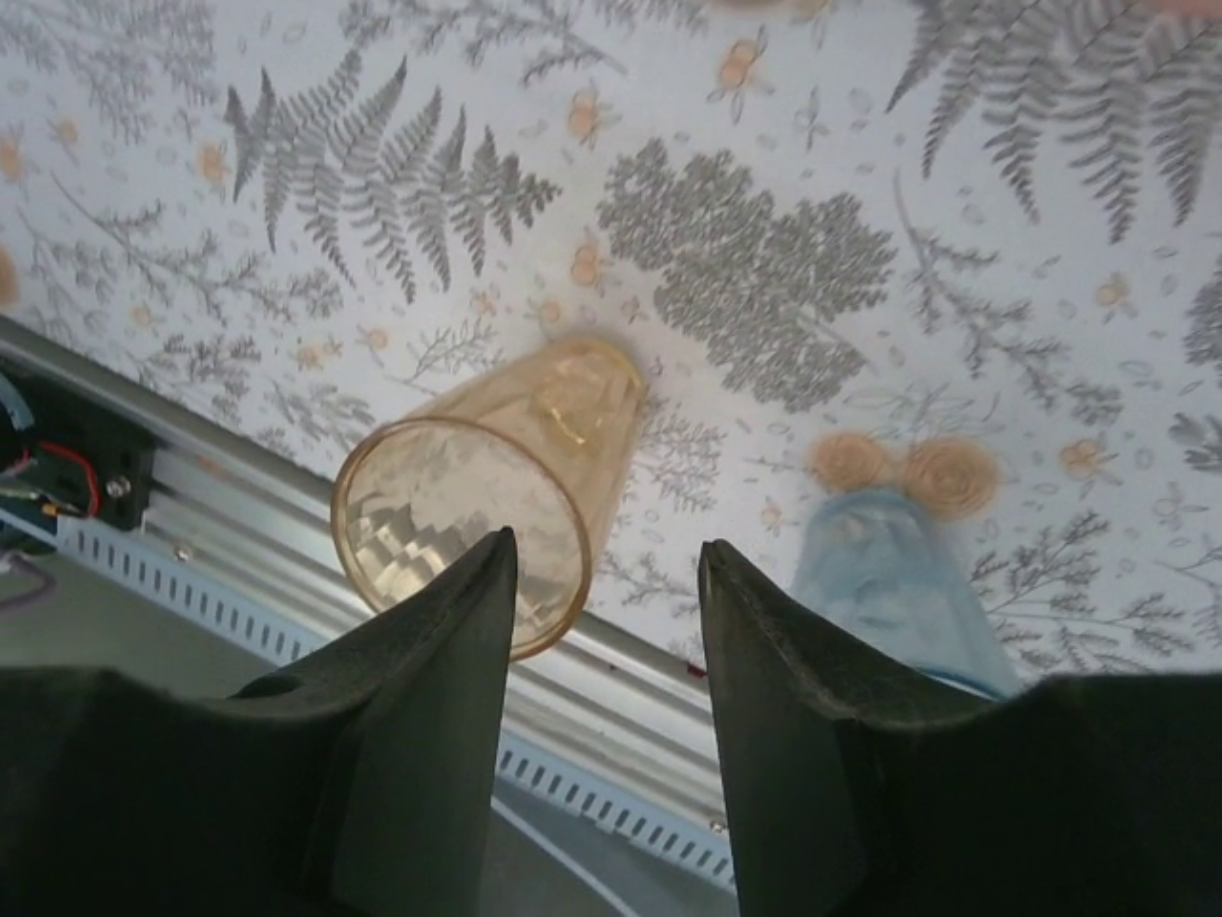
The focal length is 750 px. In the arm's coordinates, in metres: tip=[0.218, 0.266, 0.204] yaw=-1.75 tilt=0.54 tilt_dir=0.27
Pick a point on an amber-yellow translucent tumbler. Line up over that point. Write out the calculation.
Amber-yellow translucent tumbler: at (527, 447)
Spot straight below the gripper: (727, 339)
Gap right in the image ≈ -0.037 m
Gap up in the image ≈ -0.002 m
Image right, in the arm's axes = (cos(yaw), sin(yaw)) = (cos(-1.75), sin(-1.75)) = (-0.178, -0.984)
Image up, in the arm's axes = (-sin(yaw), cos(yaw)) = (0.984, -0.178)
Move = gap right × image right + gap up × image up = -0.037 × (-0.178, -0.984) + (-0.002) × (0.984, -0.178) = (0.005, 0.037) m
Target = tip + move = (0.218, 0.266) + (0.005, 0.037) = (0.223, 0.303) m
Length of the move = √(0.005² + 0.037²) = 0.037 m
Lined up already (within 0.02 m)? 0.037 ≥ 0.02, so no
